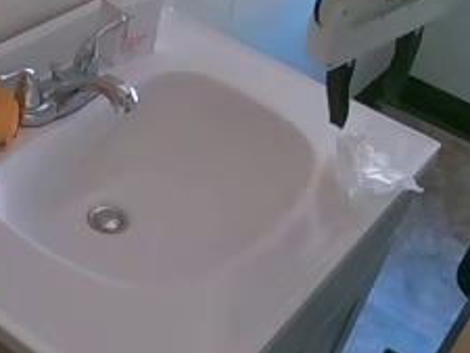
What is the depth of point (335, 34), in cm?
81.8
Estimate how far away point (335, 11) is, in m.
0.804
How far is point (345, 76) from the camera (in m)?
0.880
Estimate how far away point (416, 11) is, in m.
0.881
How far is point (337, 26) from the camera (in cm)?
81.2
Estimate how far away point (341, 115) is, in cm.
92.3
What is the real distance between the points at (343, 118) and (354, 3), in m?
0.152
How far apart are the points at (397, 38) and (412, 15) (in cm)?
4.8
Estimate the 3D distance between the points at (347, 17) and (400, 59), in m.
0.152
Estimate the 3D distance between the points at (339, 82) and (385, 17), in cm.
8.1
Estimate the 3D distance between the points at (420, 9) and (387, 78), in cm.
10.2
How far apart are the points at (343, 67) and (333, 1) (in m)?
0.088
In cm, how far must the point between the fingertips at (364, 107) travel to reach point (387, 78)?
4.6
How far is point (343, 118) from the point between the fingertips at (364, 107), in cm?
5.2
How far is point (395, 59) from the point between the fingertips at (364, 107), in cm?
6.4
